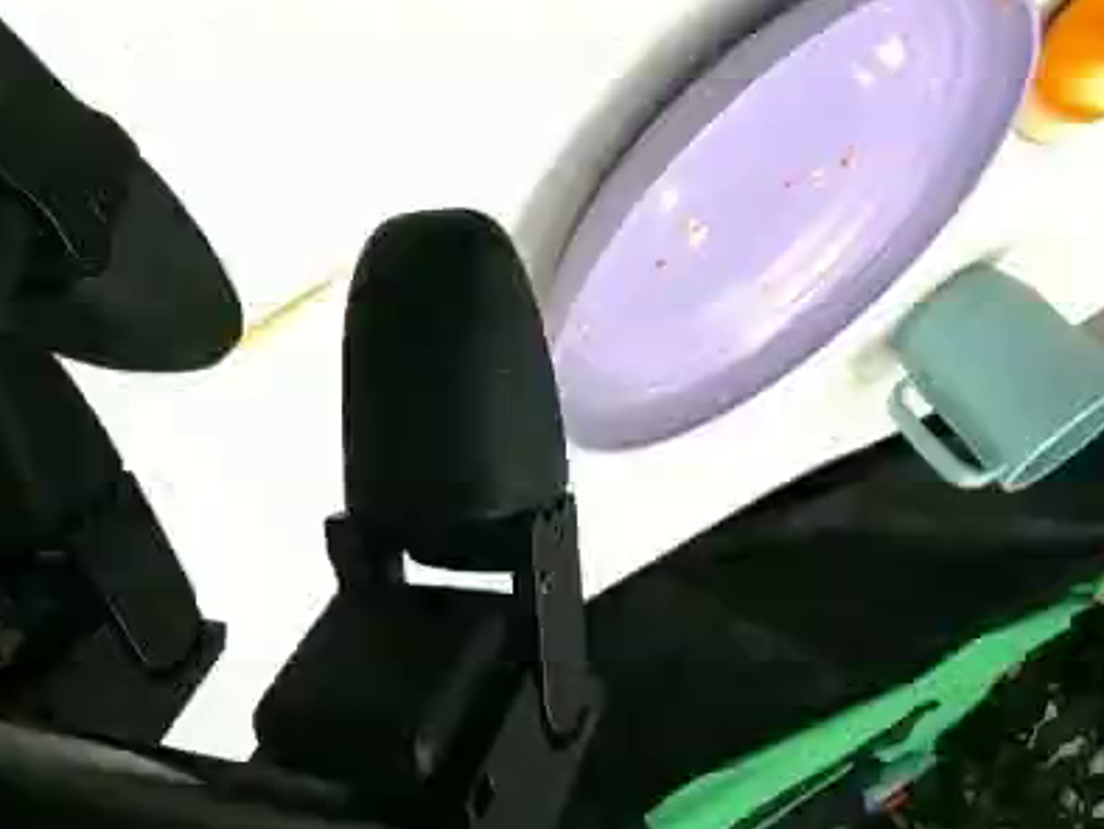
depth of the mug = 21 inches
the mug width = 5 inches
